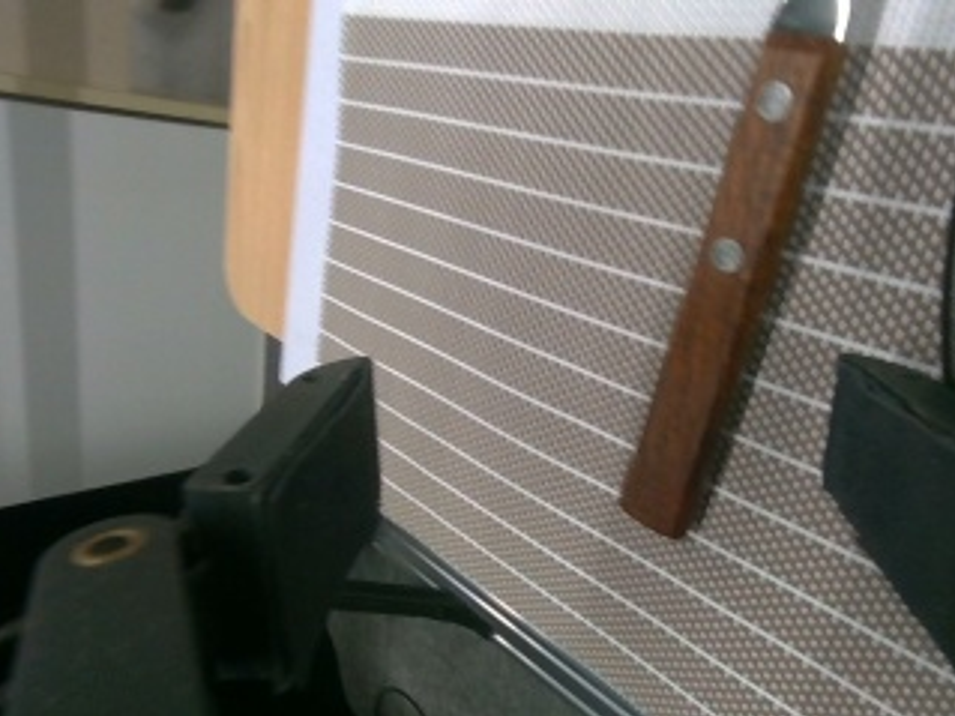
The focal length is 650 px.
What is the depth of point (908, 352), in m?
0.11
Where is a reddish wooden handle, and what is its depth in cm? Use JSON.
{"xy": [770, 145], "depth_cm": 10.9}
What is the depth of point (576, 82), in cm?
15.0
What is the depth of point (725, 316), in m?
0.12
